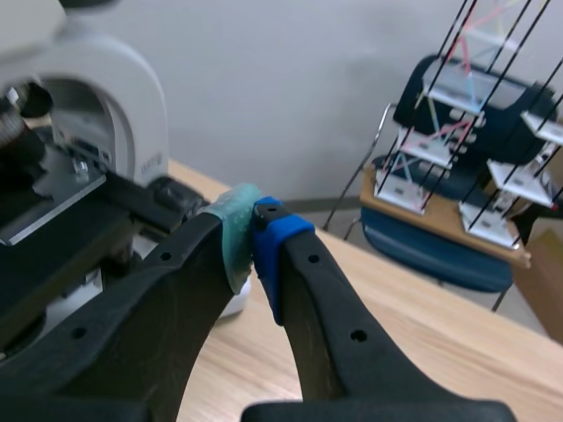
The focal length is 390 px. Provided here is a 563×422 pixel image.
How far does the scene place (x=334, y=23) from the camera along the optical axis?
1.12m

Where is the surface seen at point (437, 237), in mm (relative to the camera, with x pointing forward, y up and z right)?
(1108, -77, 451)

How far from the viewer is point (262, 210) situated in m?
0.12

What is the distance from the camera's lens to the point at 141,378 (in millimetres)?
75

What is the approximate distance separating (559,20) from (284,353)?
134.8 centimetres

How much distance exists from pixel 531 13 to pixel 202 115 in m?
1.04

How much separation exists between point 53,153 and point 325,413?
0.890 feet

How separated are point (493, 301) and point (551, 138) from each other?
21.68 inches

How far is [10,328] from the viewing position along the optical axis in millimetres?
174

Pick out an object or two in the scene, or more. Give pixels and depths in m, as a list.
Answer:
- wooden board (440, 216): 1.149 m
- dark blue chair (430, 250): 1.058 m

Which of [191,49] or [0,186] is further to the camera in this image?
[191,49]

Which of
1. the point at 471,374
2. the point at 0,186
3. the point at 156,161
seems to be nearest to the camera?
the point at 0,186

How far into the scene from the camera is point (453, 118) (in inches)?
45.45

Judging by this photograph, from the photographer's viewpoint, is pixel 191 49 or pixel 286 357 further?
pixel 191 49

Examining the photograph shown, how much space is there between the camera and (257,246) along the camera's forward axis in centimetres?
11.9

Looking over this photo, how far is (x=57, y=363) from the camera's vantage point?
60 millimetres

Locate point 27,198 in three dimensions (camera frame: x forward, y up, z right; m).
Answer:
(0.218, 0.007, -0.143)

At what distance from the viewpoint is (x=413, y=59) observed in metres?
1.27
